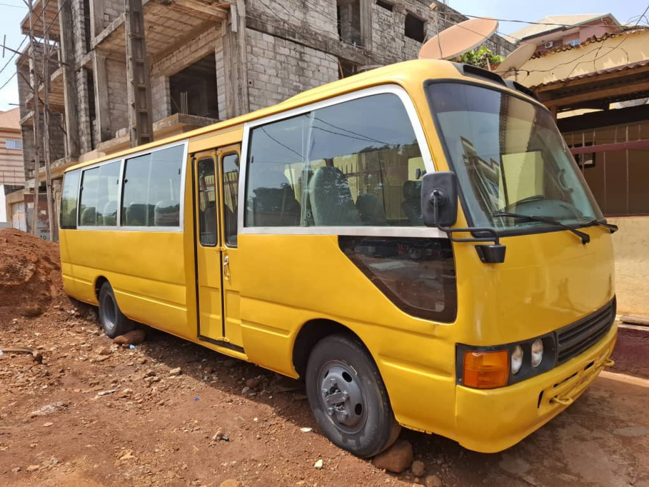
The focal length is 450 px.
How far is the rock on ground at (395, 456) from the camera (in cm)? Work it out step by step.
Edge pixels: (376, 467), (410, 442)
Real span ~ 27.5 cm
Span in pixels = sqrt((410 - 376)**2 + (467 - 442)**2) = 42 px
Depth = focal length * real span / span in pixels = 450 * 27.5 / 42 = 294.6 cm
